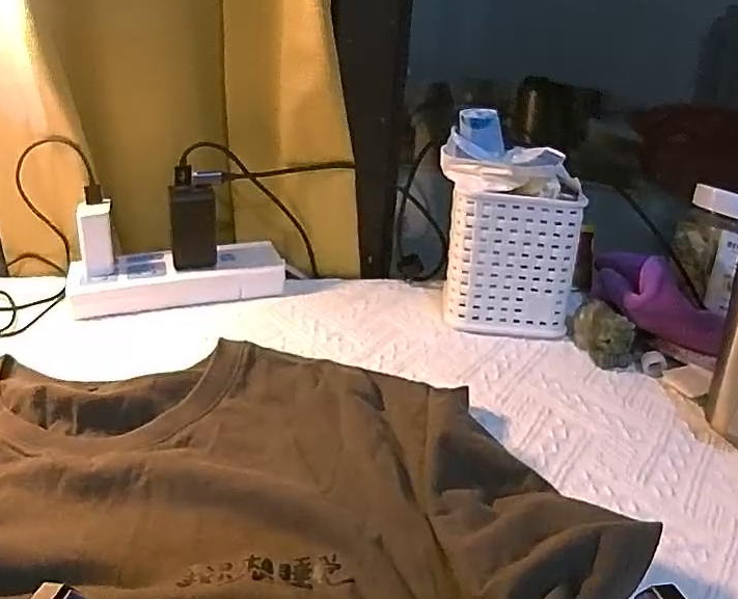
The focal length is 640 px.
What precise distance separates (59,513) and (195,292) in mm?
259

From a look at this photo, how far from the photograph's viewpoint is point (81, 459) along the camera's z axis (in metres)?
0.329

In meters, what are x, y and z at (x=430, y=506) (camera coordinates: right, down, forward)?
(0.030, 0.100, 0.302)

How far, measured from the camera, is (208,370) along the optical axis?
0.406 meters

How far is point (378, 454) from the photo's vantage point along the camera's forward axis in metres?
0.342

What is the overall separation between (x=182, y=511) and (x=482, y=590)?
0.156 meters

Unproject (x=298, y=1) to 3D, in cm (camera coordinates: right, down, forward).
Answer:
(-5.0, -22.4, 44.2)

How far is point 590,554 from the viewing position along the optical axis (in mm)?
245

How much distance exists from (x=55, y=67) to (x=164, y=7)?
100 mm

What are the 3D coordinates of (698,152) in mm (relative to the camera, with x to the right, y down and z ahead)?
(317, -155, 561)

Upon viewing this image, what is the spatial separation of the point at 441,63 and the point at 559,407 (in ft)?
1.046

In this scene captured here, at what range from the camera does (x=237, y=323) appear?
0.501 meters

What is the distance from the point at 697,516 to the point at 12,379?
449mm

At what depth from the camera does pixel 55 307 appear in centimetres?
51.5

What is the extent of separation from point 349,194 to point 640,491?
1.098 feet

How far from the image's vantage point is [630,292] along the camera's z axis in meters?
0.485

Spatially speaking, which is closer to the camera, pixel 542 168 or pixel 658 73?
pixel 542 168

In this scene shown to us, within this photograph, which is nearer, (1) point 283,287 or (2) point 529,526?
(2) point 529,526

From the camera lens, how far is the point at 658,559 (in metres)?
0.286

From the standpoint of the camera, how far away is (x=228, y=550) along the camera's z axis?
11.15 inches

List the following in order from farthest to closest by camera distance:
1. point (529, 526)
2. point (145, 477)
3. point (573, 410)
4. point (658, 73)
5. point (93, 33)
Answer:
1. point (658, 73)
2. point (93, 33)
3. point (573, 410)
4. point (145, 477)
5. point (529, 526)

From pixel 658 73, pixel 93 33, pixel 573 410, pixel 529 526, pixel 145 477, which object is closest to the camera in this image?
pixel 529 526

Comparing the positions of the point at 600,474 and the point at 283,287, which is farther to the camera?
the point at 283,287
